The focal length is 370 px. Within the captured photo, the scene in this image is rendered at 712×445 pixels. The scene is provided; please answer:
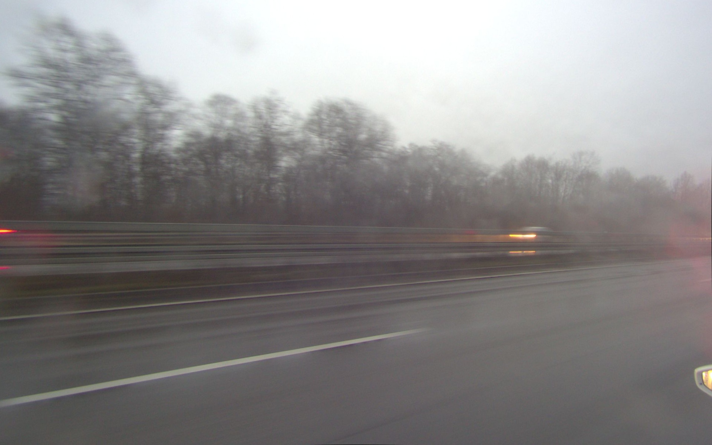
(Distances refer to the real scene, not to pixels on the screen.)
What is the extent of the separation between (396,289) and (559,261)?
10.3 meters

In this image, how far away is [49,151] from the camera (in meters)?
32.9

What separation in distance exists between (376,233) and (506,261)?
17.9ft

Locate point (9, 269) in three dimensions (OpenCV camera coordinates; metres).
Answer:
(-7.36, 0.89, 7.69)

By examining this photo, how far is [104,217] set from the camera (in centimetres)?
789

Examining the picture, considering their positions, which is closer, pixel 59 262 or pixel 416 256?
pixel 59 262

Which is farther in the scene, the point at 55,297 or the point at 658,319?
the point at 55,297

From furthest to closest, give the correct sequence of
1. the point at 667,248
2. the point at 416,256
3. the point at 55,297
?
the point at 667,248 > the point at 416,256 > the point at 55,297

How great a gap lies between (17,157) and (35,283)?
117 ft

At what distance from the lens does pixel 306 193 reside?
146 feet

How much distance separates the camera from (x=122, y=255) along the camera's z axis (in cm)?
787

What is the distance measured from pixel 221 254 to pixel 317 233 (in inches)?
107

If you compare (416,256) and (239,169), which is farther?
(239,169)

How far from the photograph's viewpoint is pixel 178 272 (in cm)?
831

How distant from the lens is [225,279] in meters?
8.39

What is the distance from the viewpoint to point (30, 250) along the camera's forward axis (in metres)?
7.13

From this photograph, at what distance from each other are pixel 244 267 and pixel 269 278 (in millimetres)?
922

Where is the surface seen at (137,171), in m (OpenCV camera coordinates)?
(-20.99, -4.87, 34.67)

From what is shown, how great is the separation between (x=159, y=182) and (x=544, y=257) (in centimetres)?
4379

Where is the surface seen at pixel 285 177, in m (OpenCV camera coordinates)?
(-8.58, -5.33, 42.71)

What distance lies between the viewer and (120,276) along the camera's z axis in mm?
7722

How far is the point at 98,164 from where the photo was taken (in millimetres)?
38291

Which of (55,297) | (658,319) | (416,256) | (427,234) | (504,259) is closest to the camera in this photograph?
(658,319)
